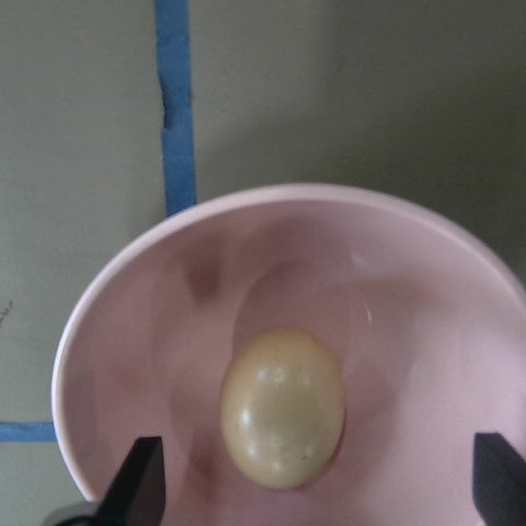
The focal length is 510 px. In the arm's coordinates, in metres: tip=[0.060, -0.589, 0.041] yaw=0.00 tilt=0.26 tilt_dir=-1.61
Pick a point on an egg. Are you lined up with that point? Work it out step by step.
Egg: pixel (283, 391)
Going straight down, the gripper lands at: (311, 424)
Error right in the image ≈ -0.009 m
Error up in the image ≈ 0.011 m
Image right, in the arm's axes = (cos(yaw), sin(yaw)) = (cos(0.00), sin(0.00)) = (1.000, 0.000)
Image up, in the arm's axes = (-sin(yaw), cos(yaw)) = (0.000, 1.000)
Move = error right × image right + error up × image up = -0.009 × (1.000, 0.000) + 0.011 × (0.000, 1.000) = (-0.009, 0.011) m
Target = tip + move = (0.060, -0.589) + (-0.009, 0.011) = (0.051, -0.578) m
Length of the move = √((-0.009)² + 0.011²) = 0.014 m
Lined up (within 0.02 m)? 0.014 < 0.02, so yes
